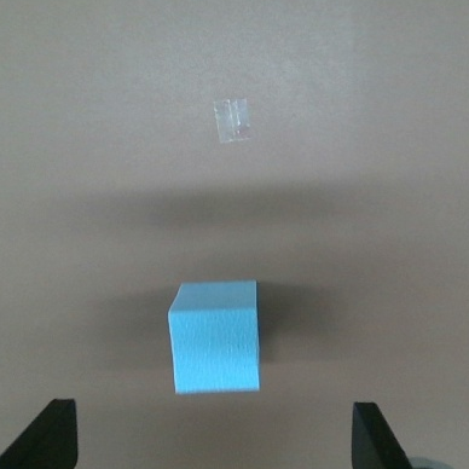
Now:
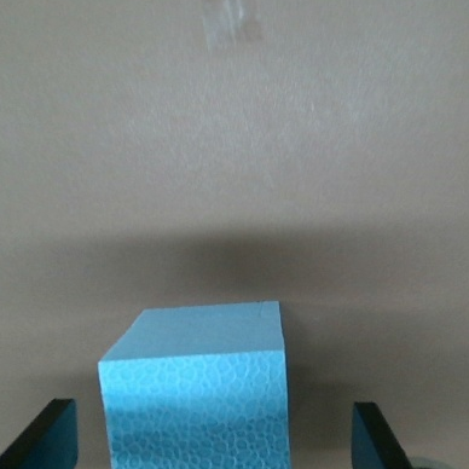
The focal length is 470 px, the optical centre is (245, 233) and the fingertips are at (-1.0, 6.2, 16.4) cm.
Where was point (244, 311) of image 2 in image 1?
[236, 285]
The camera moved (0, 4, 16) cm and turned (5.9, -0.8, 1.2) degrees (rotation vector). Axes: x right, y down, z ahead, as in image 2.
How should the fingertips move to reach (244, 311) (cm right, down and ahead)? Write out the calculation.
In image 1: (236, 285)
Lens distortion: small, but the parallax is too slight for a reliable depth
Depth ≈ 18.0 cm
Right of the camera = (x - centre x) × depth / focal length = (244 - 245) × 18.0 / 470 = 0.0 cm
Down from the camera = (y - centre y) × depth / focal length = (311 - 233) × 18.0 / 470 = 3.0 cm
Offset = (right, down, depth) - fingertips = (0.0, 3.0, 18.0) - (-1.0, 6.2, 16.4) = (1.0, -3.2, 1.6) cm
If I closed now, would that point be between the fingertips? no
